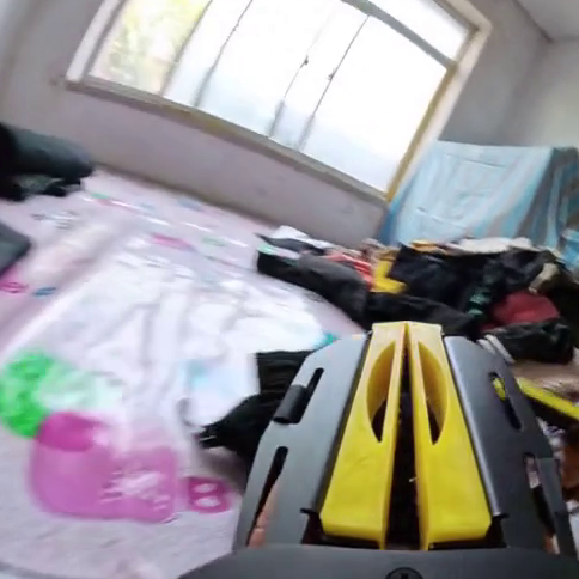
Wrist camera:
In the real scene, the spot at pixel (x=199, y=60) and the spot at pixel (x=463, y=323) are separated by 105.2 in, point to point.
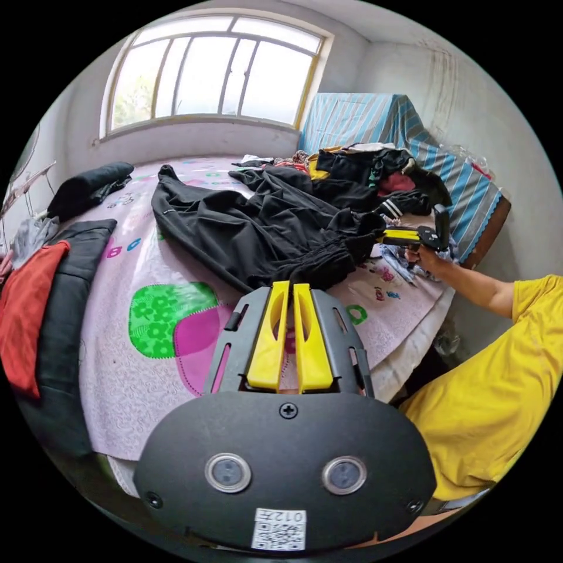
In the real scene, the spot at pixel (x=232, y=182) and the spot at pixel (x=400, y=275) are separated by 36.3 in, point to point.
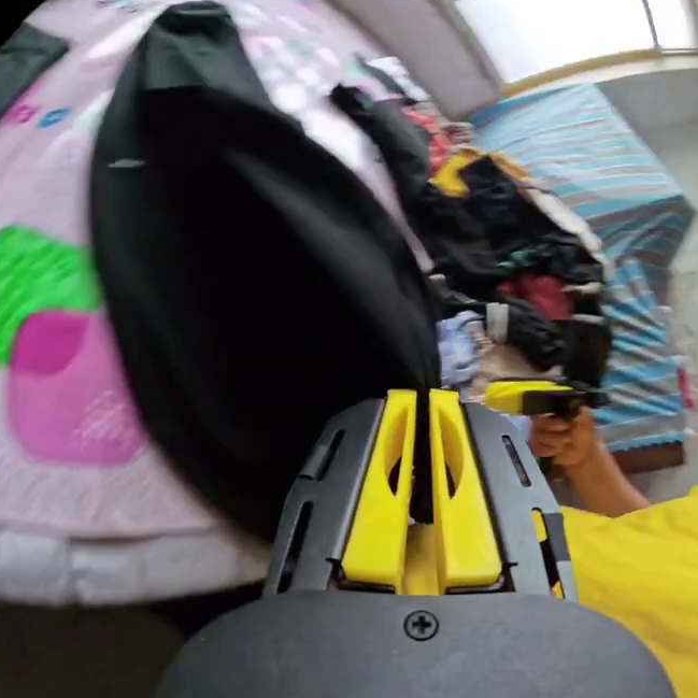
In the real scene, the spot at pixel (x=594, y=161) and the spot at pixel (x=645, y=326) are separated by 38.3 in, point to point.
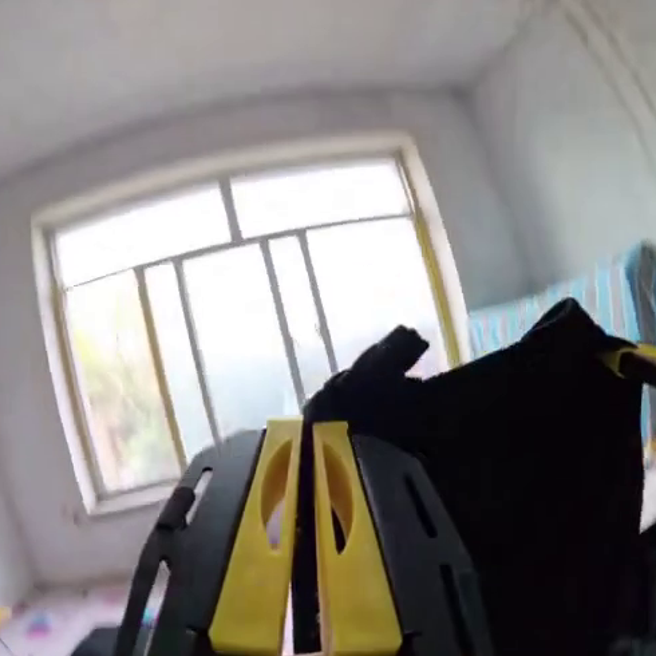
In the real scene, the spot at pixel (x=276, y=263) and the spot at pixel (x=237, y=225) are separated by 15.5 in, point to point.
